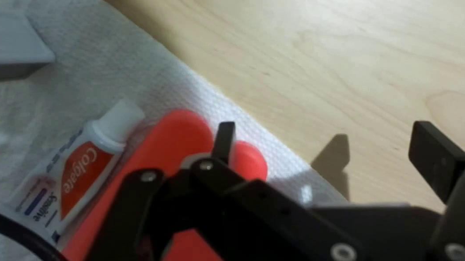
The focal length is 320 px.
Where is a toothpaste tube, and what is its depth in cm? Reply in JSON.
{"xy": [82, 177], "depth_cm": 18.9}
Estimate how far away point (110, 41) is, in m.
0.193
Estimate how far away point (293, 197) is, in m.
0.219
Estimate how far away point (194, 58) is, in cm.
20.2
